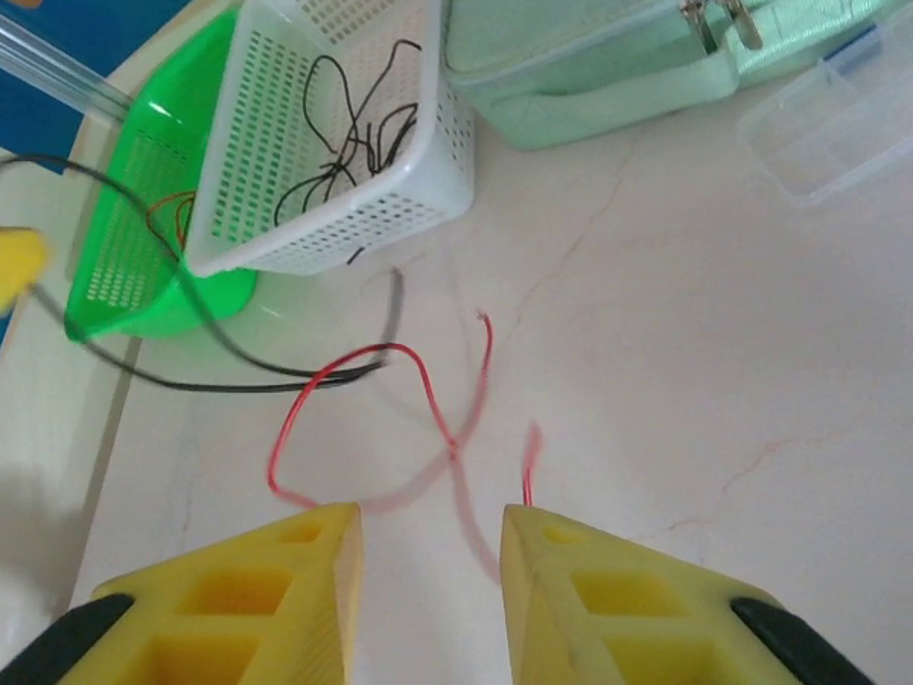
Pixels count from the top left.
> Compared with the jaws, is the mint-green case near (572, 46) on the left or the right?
I'm going with right.
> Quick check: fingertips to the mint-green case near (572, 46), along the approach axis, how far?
Roughly 29.1 cm.
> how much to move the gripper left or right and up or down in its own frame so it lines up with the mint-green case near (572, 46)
Shift 7.8 cm right and 5.9 cm up.
